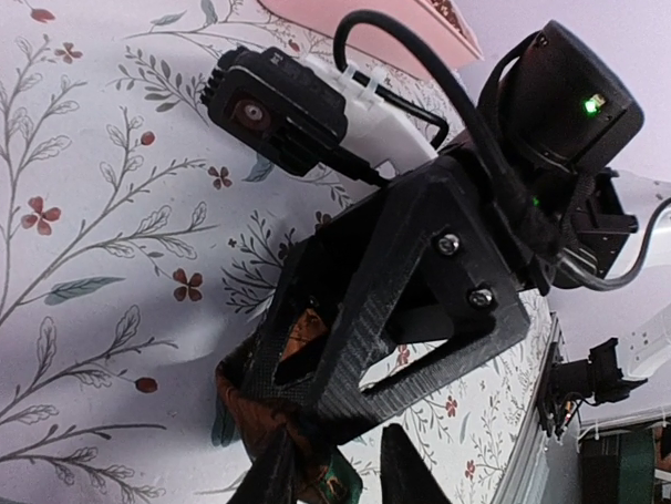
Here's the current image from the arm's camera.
Is the spot at <296, 186> or the spot at <632, 321> the nearer one?

spot at <296, 186>

Is the spot at <137, 63> or the spot at <114, 475> the nearer one?

spot at <114, 475>

Is the spot at <64, 222> or the spot at <399, 436> the nearer one?

spot at <399, 436>

Please tell me the depth of the spot at <249, 377> as seen from the camera. Answer in inches.

5.0

Find the distance between the spot at <114, 475> and the spot at <296, 186>. Answer in inches.

6.4

